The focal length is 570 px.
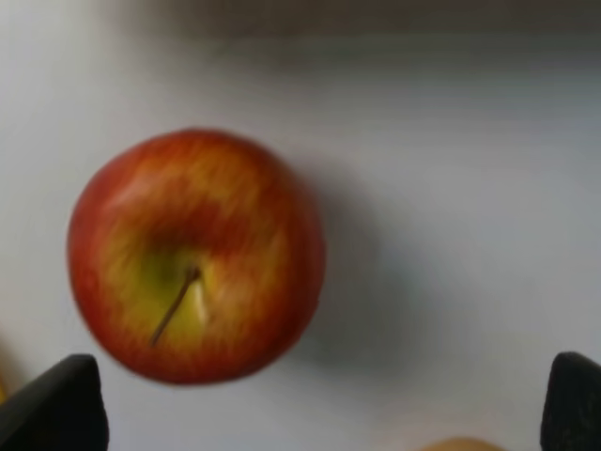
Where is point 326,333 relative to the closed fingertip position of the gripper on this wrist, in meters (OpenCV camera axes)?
(0.008, 0.016, 0.127)

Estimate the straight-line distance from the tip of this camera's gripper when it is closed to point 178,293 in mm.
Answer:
55

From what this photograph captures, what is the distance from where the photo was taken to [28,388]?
0.100 metres

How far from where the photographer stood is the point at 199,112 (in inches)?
9.23

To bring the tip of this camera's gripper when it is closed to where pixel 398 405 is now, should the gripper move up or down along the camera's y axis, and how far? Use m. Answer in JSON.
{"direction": "down", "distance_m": 0.048}

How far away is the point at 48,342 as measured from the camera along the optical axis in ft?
0.849

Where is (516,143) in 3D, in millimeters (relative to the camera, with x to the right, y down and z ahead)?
(85, -33, 230)

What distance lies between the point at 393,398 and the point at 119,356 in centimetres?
13.1

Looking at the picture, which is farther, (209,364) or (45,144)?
(45,144)

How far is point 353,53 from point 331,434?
0.534 ft

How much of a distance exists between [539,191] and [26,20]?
21.7 centimetres

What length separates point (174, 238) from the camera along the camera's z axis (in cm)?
15.7

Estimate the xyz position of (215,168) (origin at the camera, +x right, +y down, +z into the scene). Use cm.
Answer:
(-2.4, -1.6, 15.6)

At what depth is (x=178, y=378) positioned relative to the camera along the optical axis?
0.165 m

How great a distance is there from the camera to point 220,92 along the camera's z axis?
232 millimetres

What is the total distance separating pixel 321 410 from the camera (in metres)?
0.253

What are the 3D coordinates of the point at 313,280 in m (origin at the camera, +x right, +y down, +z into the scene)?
(0.003, 0.016, 0.170)

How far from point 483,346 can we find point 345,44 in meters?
0.137

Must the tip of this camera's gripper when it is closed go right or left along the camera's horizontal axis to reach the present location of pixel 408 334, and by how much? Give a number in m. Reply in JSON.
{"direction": "right", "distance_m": 0.043}

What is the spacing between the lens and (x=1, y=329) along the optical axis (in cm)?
26.0

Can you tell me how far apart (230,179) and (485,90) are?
4.85 inches

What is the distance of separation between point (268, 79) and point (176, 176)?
0.296 feet

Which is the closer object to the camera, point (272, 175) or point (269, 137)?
point (272, 175)

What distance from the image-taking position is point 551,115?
227mm
